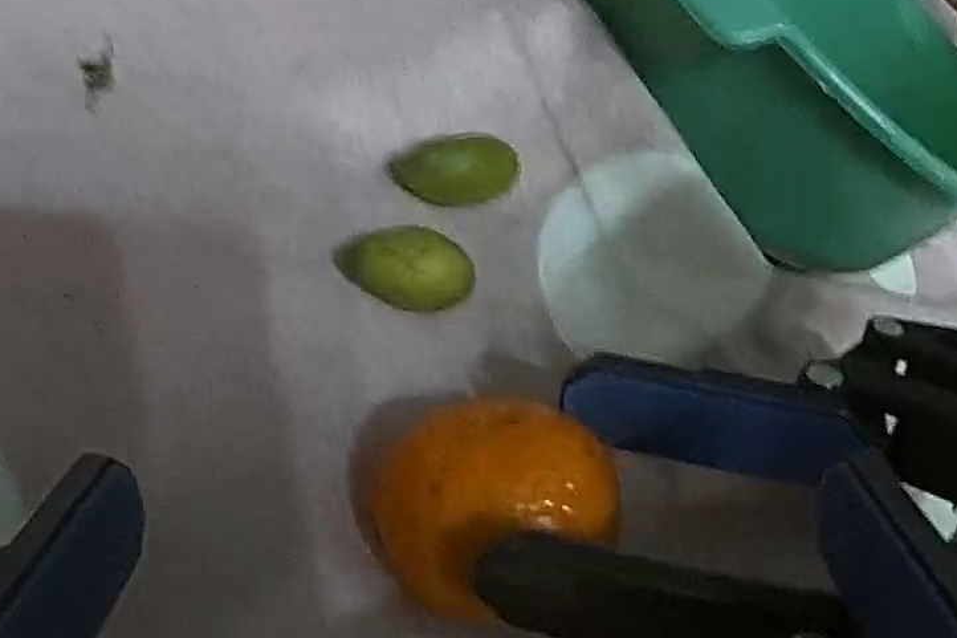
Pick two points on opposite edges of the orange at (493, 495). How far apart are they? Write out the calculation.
Actual size: about 4.1 cm
Endpoints: (387, 563), (589, 434)
Size in the image = sqrt((589 - 387)^2 + (563 - 434)^2) = 240 px
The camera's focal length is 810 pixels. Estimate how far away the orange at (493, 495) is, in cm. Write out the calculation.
Depth = focal length * actual size / size in the image = 810 * 4.1 / 240 = 13.8 cm
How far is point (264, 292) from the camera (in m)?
0.167
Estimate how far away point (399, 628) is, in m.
0.138
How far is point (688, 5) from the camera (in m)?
0.202
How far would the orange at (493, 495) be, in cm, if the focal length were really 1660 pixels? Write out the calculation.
Depth = focal length * actual size / size in the image = 1660 * 4.1 / 240 = 28.4 cm
